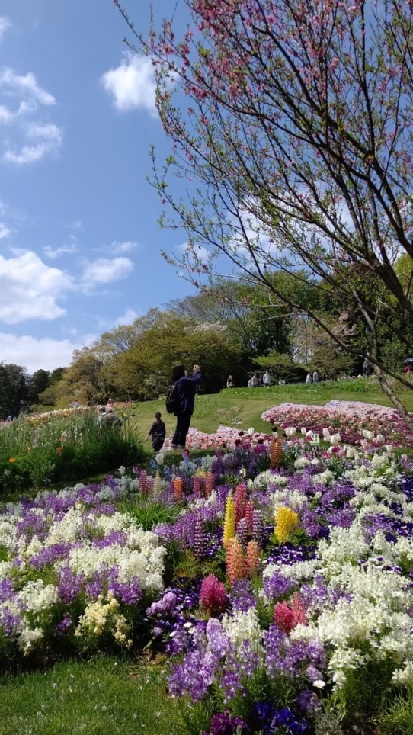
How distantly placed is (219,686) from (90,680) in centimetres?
89

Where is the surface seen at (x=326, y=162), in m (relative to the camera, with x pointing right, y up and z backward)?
(0.74, 1.27, -2.99)

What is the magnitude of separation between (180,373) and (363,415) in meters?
5.40

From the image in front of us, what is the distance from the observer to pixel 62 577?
3705 millimetres

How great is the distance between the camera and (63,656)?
10.8 ft

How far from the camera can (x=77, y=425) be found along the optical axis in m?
10.1

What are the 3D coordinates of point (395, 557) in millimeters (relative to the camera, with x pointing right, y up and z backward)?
(1410, -1421, -3617)

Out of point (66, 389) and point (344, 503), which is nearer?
point (344, 503)

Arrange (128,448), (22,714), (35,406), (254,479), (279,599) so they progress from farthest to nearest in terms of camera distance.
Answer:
(35,406) > (128,448) > (254,479) > (279,599) > (22,714)

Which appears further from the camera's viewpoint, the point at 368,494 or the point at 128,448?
the point at 128,448

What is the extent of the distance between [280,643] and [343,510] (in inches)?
95.5

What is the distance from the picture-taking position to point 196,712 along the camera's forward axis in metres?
2.34

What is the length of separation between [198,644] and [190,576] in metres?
0.99

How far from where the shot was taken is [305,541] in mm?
4230

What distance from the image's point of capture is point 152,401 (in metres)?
24.9

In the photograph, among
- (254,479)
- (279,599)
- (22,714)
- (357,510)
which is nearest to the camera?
(22,714)

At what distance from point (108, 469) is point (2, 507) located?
275 cm

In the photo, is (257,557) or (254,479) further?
(254,479)

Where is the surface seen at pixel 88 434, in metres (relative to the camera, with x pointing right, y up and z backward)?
(-2.34, -1.32, -9.60)

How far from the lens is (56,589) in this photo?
3484 mm

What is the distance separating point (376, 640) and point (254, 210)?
9.28 feet

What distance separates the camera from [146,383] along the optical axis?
105 feet

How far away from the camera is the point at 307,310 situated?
3.38m
